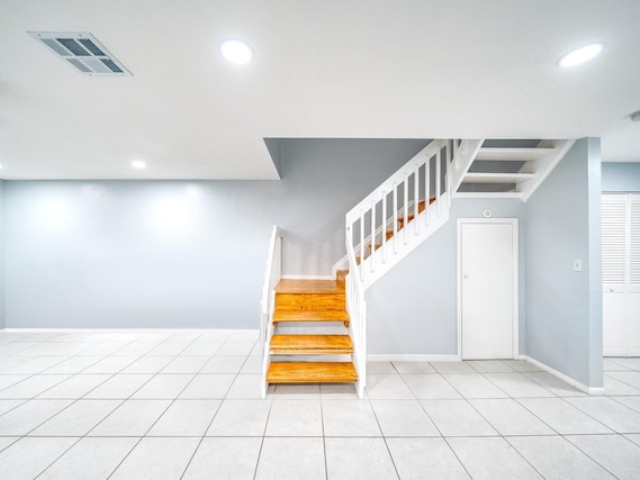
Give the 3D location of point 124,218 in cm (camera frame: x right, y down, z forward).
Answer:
(-333, -36, 452)

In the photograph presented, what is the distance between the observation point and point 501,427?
2300 mm

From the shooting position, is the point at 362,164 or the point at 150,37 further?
the point at 362,164

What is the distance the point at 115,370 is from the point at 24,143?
2782 mm

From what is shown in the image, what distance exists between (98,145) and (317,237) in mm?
3093

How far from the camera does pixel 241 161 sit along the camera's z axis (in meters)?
3.58

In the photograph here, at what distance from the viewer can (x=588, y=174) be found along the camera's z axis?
290 centimetres

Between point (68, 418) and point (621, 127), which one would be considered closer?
point (68, 418)

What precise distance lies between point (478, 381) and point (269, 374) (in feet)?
7.53

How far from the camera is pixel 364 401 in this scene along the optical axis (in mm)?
2638

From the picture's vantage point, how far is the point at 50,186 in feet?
14.7

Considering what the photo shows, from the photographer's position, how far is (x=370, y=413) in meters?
2.46

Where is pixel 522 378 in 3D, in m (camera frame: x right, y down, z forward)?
(2.29, 1.57, 3.14)

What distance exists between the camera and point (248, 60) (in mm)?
1625

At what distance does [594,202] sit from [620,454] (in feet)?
7.25

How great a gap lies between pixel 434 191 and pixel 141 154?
425 cm

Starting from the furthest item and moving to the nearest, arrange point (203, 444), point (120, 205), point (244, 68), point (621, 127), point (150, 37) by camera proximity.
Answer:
point (120, 205)
point (621, 127)
point (203, 444)
point (244, 68)
point (150, 37)

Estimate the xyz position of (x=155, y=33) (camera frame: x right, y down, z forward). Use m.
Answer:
(-0.87, -1.09, 1.41)

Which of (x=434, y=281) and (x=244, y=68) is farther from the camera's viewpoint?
(x=434, y=281)

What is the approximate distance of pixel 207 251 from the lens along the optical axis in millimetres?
4545

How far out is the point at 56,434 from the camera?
2132mm

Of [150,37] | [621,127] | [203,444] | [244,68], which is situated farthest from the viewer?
[621,127]

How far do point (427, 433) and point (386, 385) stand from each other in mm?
738
